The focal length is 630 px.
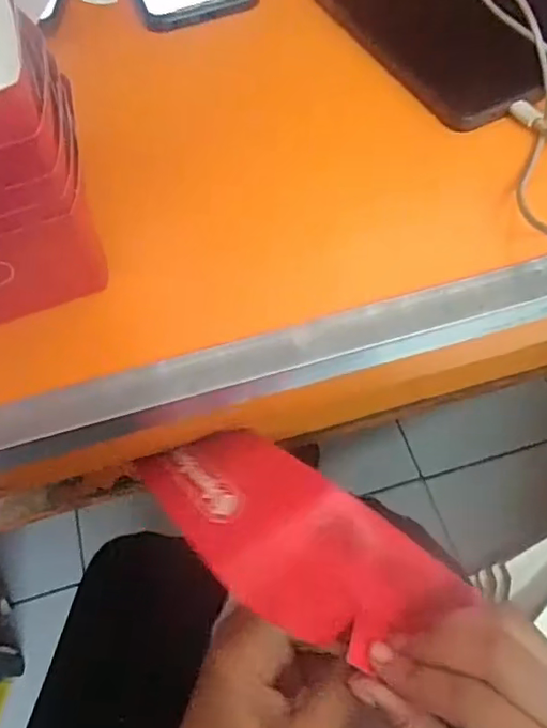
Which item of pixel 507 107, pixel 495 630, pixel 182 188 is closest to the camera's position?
pixel 495 630

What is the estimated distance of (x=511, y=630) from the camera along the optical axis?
25.5 cm

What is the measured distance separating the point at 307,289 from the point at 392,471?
0.77m

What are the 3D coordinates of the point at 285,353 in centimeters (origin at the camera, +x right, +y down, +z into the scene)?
(0.5, -0.5, 28.7)

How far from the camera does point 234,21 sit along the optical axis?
40.9 cm

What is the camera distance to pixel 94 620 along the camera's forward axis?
580 mm

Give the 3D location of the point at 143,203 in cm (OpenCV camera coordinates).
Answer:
(-8.3, -10.3, 39.6)

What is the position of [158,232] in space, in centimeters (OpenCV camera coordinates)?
(-7.5, -8.6, 40.5)

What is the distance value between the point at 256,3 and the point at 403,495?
0.88m

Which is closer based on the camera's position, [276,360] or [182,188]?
[276,360]

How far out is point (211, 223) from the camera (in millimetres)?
408

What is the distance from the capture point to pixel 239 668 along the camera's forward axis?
27.5 cm

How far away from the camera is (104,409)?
27.5cm

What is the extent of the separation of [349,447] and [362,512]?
89.0 centimetres

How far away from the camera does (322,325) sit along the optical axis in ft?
0.95

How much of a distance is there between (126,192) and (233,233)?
7.3 cm

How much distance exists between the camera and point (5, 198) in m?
0.24

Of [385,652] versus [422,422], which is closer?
[385,652]

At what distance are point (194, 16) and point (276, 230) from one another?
15.5cm

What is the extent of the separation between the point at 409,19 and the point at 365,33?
3.0 cm

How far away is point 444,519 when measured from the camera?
1.09m

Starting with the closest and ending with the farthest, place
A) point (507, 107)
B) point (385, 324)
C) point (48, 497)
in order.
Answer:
point (385, 324) → point (507, 107) → point (48, 497)
